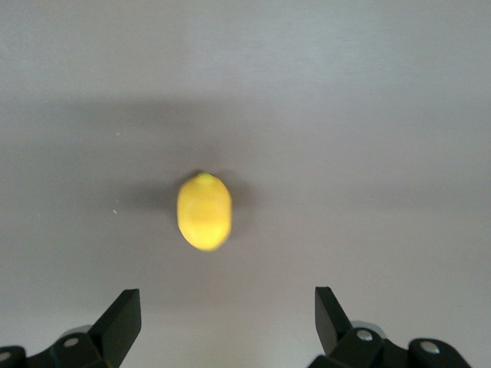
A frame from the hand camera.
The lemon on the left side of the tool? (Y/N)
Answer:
Y
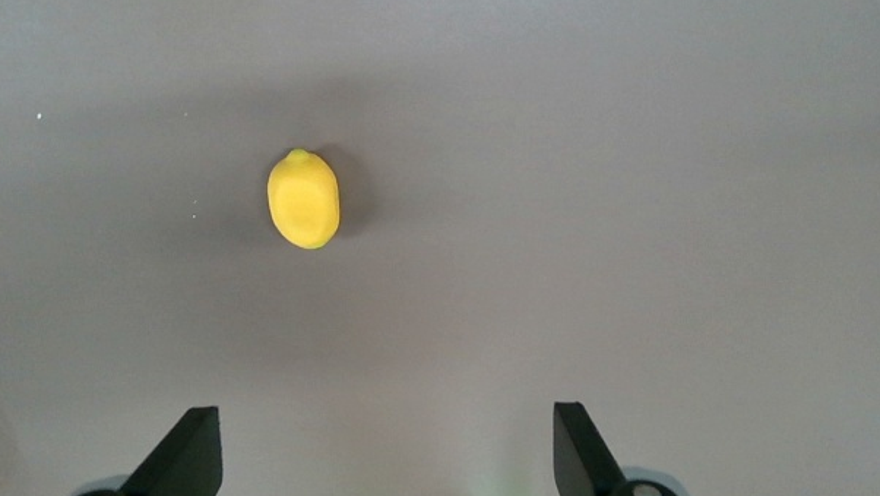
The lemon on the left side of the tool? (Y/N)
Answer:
Y
